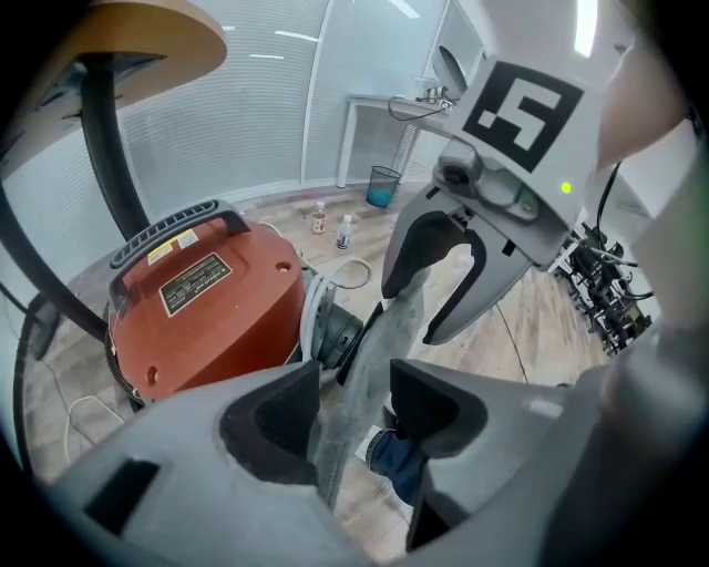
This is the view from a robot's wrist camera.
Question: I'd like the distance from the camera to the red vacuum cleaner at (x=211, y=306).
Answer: ~0.092 m

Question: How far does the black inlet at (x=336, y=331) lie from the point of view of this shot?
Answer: ~0.149 m

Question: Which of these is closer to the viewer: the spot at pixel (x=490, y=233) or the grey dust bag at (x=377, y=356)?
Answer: the spot at pixel (x=490, y=233)

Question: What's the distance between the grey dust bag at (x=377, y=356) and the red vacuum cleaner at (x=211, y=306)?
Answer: ~0.136 m

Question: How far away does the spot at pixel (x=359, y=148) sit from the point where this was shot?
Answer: ~1.248 m

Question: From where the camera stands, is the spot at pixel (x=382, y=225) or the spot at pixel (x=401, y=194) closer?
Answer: the spot at pixel (x=382, y=225)

